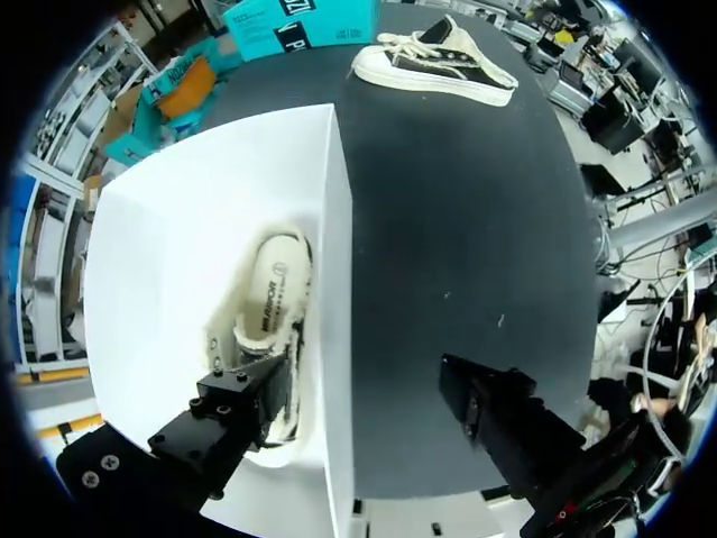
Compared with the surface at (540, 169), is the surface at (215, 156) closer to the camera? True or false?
true

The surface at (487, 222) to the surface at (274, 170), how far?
23.5cm

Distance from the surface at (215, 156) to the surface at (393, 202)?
18.9cm

